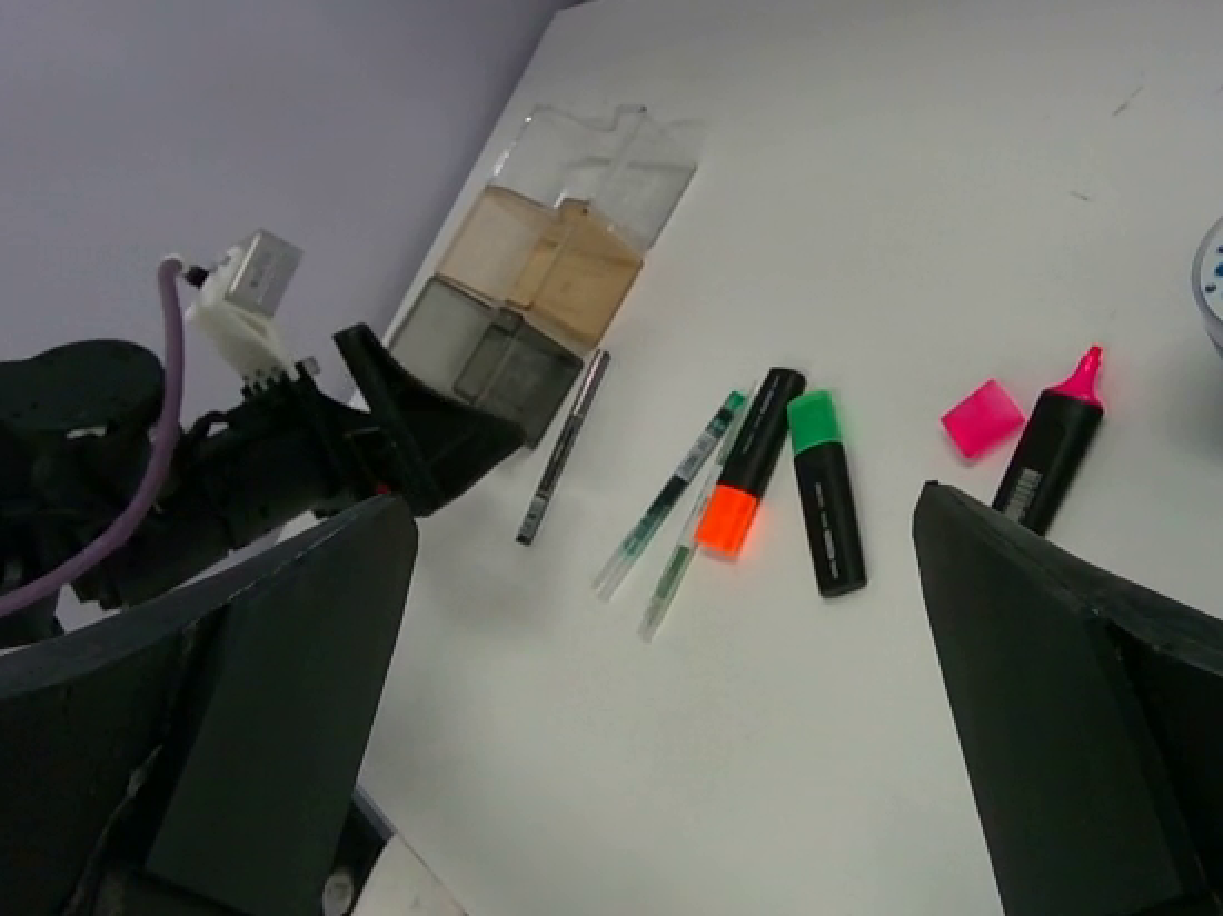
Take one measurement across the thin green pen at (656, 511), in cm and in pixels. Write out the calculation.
Real span ≈ 14.3 cm
Opposite edges: (598, 594), (739, 394)
Span in the image = sqrt((739 - 598)^2 + (594 - 394)^2) = 245 px
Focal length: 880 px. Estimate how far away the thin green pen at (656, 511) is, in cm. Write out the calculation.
Depth = focal length * real span / span in the image = 880 * 14.3 / 245 = 51.4 cm
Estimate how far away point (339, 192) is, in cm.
82.4
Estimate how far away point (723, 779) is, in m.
0.408
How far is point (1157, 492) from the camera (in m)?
0.338
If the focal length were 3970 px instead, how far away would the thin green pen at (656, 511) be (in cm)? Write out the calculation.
Depth = focal length * real span / span in the image = 3970 * 14.3 / 245 = 231.7 cm
